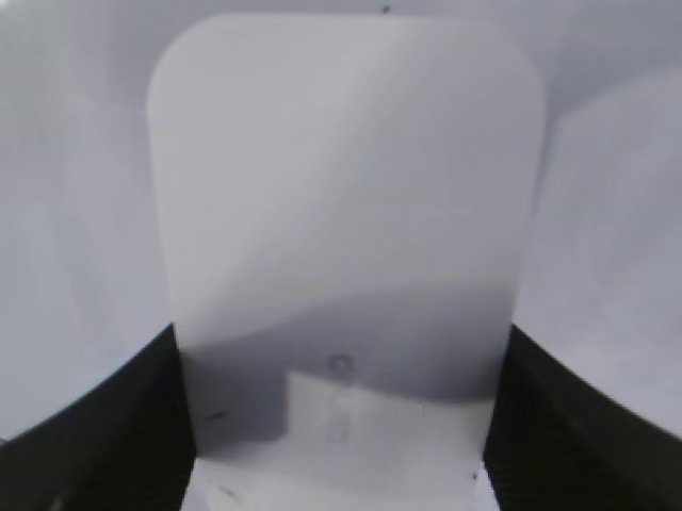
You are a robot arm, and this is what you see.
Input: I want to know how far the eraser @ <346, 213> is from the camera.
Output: 8.9 centimeters
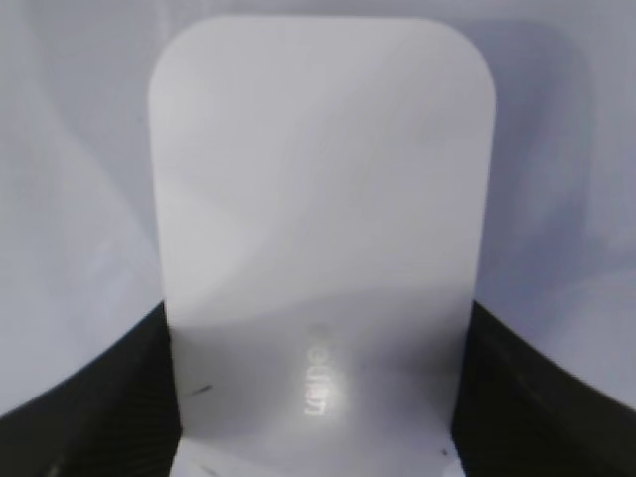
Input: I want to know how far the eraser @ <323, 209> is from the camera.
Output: 9.0 centimeters
